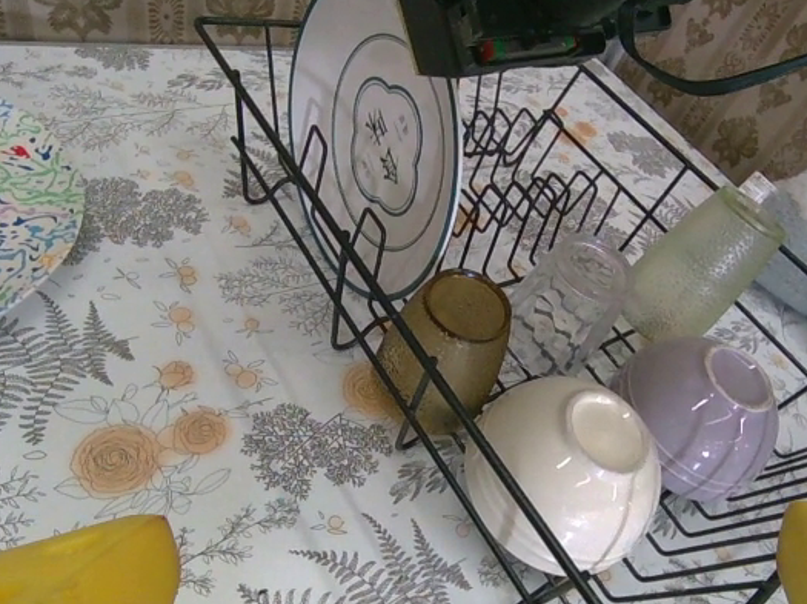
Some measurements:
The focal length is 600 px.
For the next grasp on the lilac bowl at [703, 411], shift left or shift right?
right
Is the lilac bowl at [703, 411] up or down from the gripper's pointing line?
down
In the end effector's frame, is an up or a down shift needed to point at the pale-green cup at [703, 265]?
down
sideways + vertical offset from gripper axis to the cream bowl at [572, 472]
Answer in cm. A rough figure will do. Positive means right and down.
(+5, +12)
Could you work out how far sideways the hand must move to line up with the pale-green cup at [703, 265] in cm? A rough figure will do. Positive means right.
+17
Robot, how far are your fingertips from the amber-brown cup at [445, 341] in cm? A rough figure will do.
20
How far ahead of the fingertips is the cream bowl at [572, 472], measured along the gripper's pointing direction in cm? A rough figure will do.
16
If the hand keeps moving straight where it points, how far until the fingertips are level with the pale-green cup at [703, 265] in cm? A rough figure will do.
33
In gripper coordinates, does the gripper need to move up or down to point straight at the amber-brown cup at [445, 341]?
down
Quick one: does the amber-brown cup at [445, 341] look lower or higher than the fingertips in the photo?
higher
